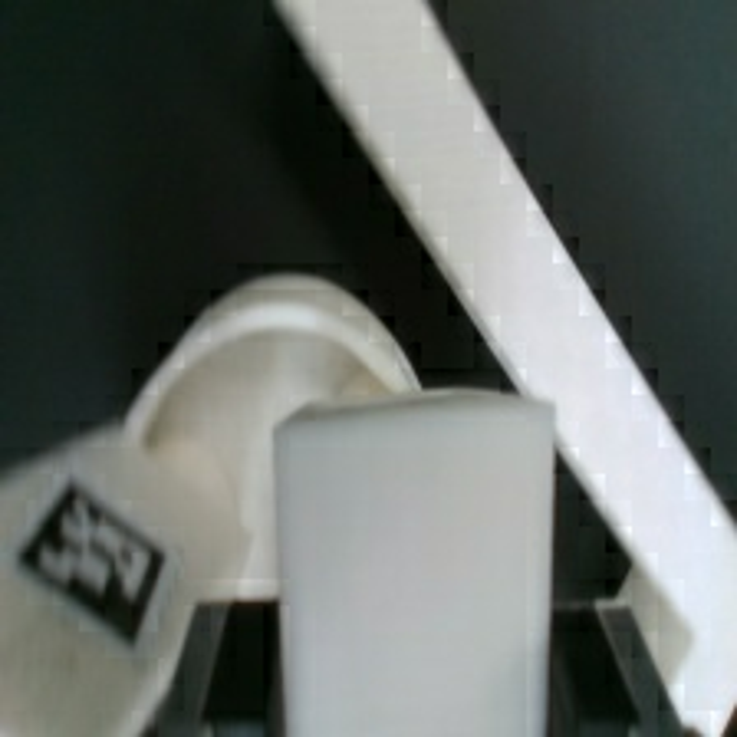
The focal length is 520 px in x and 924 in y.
depth reading for the disc seen at [248, 376]:
14 centimeters
depth reading for point [653, 508]:
14 centimeters
point [189, 176] depth from viewpoint:
15 centimeters
point [41, 301] z-depth:
15 centimeters
point [630, 60] distance from lens:
16 centimeters
range to point [54, 521]:
9 centimeters
distance from camera to point [208, 531]:
12 centimeters
